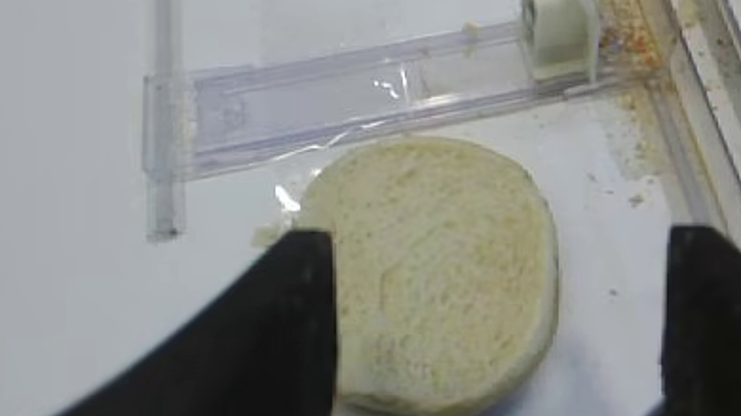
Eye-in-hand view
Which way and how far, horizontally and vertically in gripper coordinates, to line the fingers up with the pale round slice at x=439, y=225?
Left: 1.6 centimeters, then down: 7.5 centimeters.
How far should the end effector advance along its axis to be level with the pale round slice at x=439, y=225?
14.5 centimeters.
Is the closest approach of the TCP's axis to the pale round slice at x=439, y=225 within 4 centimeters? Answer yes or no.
No.
